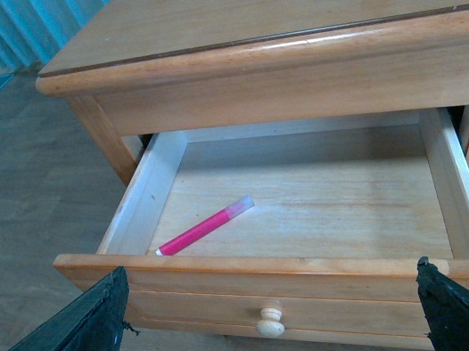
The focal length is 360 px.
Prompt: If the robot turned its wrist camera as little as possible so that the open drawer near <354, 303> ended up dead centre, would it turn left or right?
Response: right

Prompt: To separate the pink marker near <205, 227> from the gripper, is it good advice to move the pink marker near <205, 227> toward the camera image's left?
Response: yes

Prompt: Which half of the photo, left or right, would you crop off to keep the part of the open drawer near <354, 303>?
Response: left

